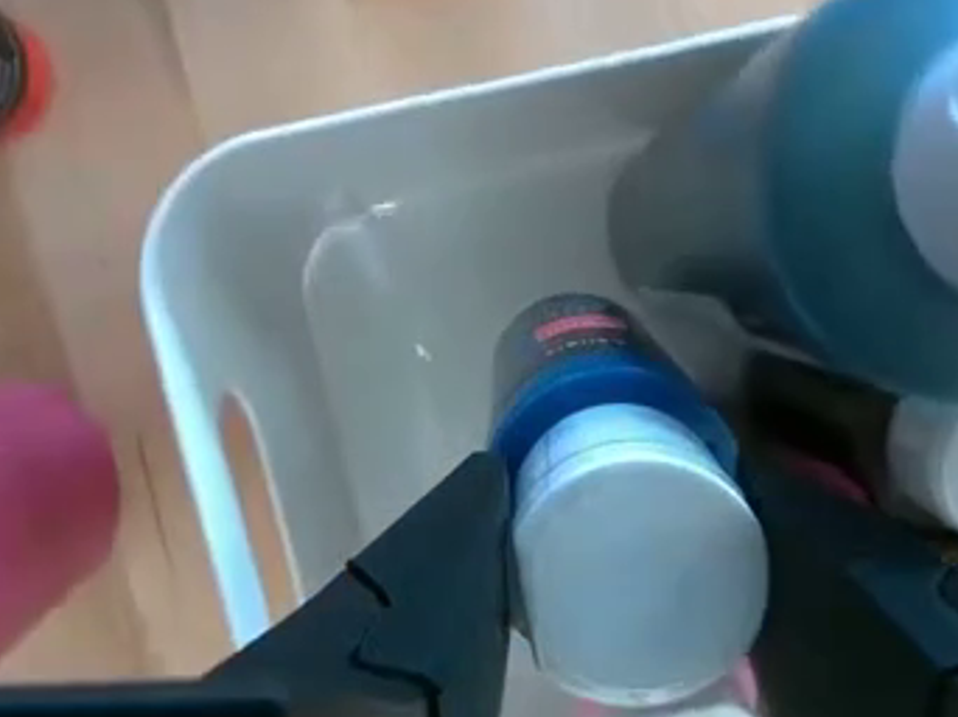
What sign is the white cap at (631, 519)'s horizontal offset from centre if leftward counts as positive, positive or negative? negative
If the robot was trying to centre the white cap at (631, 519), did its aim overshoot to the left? yes
